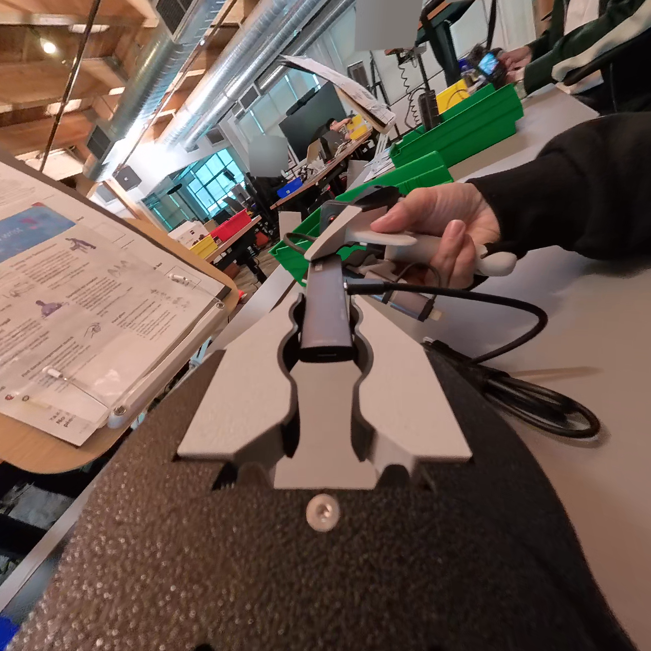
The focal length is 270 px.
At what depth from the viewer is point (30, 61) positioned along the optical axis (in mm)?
3282

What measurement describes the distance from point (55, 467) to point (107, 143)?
233.22 inches

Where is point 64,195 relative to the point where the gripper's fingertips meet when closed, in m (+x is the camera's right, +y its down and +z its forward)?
(-0.405, -0.187, 0.271)

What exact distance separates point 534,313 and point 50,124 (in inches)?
272.63

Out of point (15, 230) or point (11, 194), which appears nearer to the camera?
point (15, 230)

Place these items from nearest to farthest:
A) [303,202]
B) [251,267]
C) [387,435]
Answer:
[387,435] < [251,267] < [303,202]

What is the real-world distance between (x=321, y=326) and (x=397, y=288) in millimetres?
74

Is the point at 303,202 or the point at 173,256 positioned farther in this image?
the point at 303,202

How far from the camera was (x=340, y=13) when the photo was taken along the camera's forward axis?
16.267ft

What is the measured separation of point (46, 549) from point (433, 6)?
3102mm

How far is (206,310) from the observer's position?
42.6 cm

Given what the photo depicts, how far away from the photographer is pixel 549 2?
7.906 ft

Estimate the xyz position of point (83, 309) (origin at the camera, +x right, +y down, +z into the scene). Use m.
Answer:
(-0.311, -0.021, 0.351)

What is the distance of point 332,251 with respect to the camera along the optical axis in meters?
0.185

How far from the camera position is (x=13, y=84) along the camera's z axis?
10.338 feet

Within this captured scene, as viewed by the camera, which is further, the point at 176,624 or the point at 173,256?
the point at 173,256

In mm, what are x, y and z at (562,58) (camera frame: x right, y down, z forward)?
(616, -694, 710)

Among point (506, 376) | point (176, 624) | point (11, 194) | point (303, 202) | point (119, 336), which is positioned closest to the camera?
point (176, 624)

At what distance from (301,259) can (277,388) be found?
45.7 centimetres

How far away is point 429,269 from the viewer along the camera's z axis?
224 millimetres

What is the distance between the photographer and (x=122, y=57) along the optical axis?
4.024 m

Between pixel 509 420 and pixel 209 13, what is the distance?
180.75 inches

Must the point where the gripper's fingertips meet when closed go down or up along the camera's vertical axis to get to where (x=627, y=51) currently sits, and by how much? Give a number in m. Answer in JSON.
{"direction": "up", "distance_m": 0.621}

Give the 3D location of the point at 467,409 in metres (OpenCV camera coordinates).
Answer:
(0.039, 0.023, 0.075)

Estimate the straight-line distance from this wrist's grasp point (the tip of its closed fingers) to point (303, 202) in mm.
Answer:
3738

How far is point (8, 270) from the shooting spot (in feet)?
1.096

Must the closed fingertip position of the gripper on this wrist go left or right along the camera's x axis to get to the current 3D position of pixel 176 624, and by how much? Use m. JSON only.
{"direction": "left", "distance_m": 0.021}
